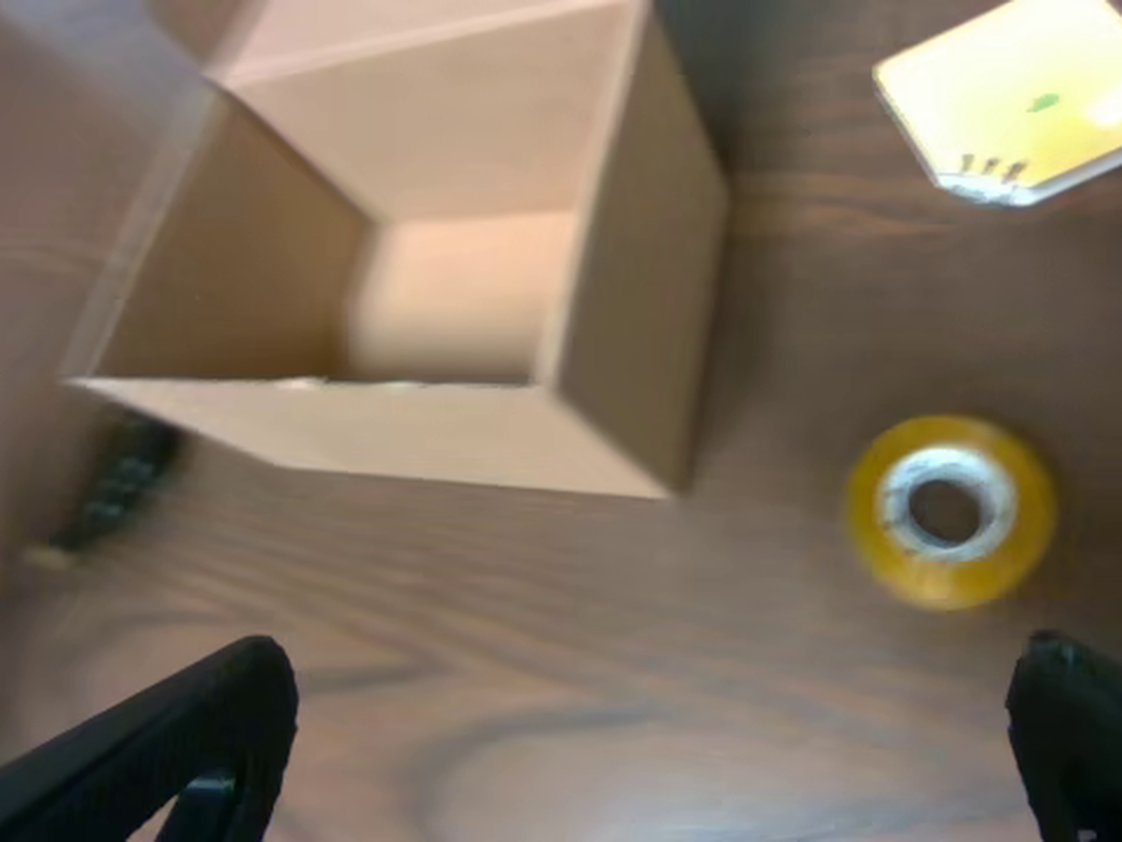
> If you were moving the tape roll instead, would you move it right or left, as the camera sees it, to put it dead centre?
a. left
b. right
a
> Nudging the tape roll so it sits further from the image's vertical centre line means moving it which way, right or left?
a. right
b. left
a
